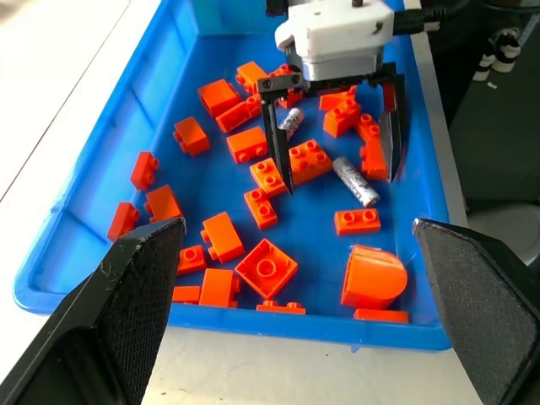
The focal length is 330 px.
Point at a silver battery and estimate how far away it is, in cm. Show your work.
Pixel: (343, 169)
Opposite edges: (335, 159), (373, 202)
Size in pixels = sqrt((373 - 335)**2 + (202 - 159)**2) = 57 px
Real size ~ 4.4 cm
Distance = focal length * real size / size in pixels = 330 * 4.4 / 57 = 25.5 cm
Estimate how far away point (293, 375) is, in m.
0.196
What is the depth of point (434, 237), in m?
0.089
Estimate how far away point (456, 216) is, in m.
0.237
